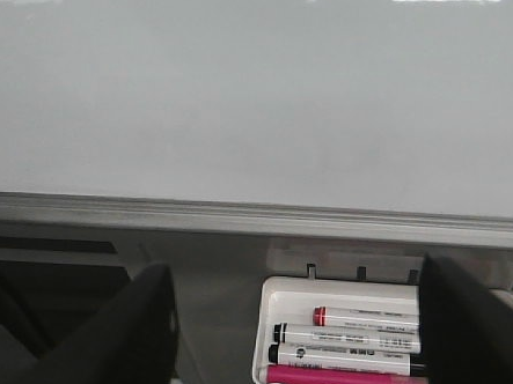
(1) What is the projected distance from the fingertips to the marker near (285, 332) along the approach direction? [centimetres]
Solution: 25.6 centimeters
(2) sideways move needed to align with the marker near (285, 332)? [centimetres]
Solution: left 0.7 centimeters
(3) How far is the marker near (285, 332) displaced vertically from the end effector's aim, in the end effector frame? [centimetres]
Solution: down 21.5 centimeters
